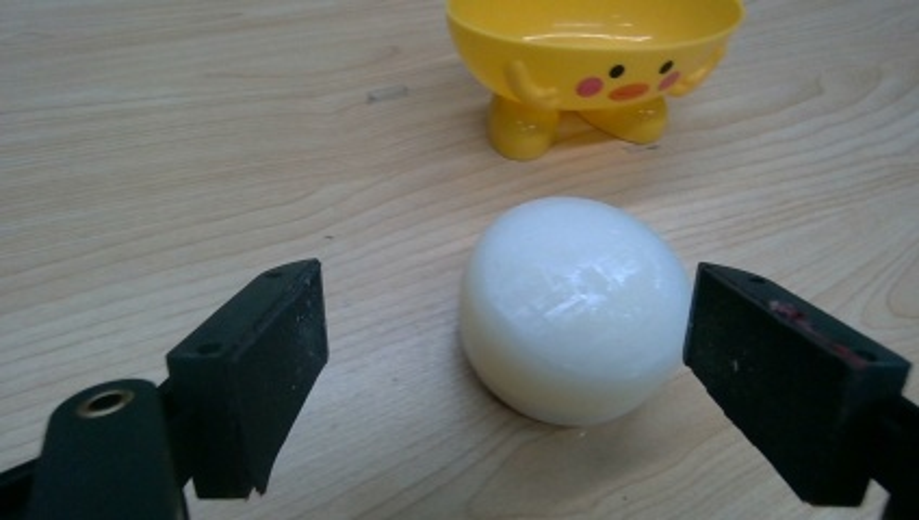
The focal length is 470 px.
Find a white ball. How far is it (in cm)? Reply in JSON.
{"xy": [575, 302], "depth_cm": 11.8}
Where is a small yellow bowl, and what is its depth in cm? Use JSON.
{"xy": [586, 57], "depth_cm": 16.4}
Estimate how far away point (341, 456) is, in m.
0.13
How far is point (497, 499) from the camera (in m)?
0.13
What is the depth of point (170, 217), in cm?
17.5
